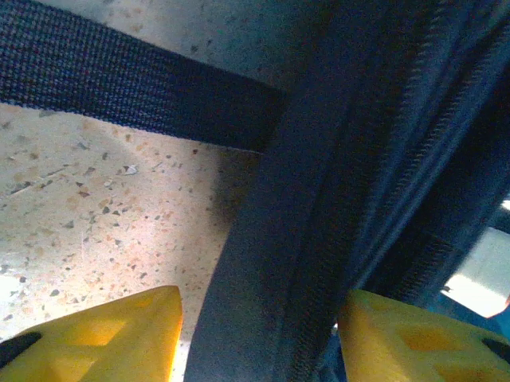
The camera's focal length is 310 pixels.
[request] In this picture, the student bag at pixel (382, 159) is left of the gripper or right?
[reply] right
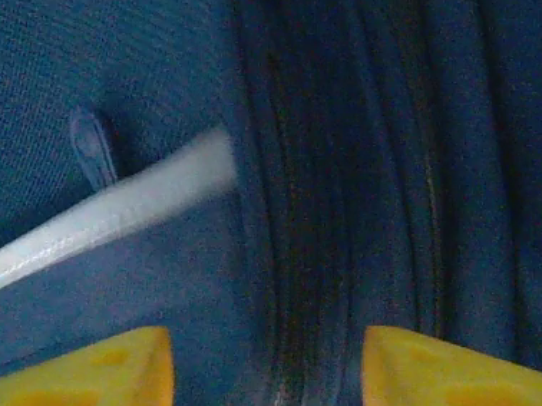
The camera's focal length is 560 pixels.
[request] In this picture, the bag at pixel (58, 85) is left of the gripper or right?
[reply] left
